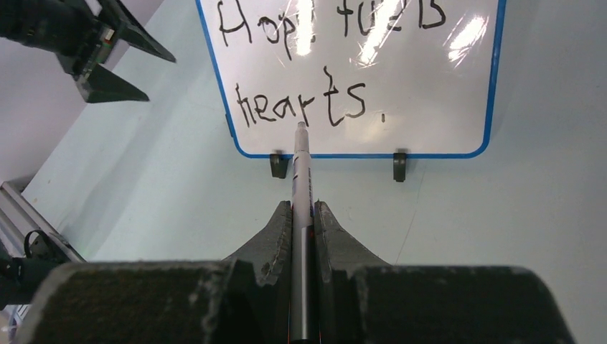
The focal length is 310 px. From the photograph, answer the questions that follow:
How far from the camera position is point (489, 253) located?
11.86 inches

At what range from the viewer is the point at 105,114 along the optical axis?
60.5 cm

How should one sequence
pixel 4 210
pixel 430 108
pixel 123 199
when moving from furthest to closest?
pixel 4 210
pixel 123 199
pixel 430 108

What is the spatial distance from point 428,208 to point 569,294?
0.451 feet

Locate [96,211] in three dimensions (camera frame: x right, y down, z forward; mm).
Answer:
(-345, 66, 513)

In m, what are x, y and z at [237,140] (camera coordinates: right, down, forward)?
(-0.088, -0.042, 0.412)

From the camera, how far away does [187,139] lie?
0.50m

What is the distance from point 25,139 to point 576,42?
929mm

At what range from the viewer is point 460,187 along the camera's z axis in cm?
33.3

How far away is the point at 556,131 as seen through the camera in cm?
32.0

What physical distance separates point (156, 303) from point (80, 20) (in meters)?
0.43

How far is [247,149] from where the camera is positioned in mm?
412

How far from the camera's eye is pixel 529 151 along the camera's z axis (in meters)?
0.32

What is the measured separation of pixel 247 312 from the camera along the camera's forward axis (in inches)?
1.97

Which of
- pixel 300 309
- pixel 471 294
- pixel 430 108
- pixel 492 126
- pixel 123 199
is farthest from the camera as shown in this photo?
pixel 123 199

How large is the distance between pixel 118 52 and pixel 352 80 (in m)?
0.60

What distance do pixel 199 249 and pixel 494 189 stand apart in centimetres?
36.6

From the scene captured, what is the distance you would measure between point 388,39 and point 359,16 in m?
0.04

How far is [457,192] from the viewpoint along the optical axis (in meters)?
0.33

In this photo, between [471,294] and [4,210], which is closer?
[471,294]

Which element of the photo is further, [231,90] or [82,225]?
[82,225]

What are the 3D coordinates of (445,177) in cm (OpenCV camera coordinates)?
(15.8, 0.6, 34.3)

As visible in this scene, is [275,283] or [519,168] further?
[519,168]
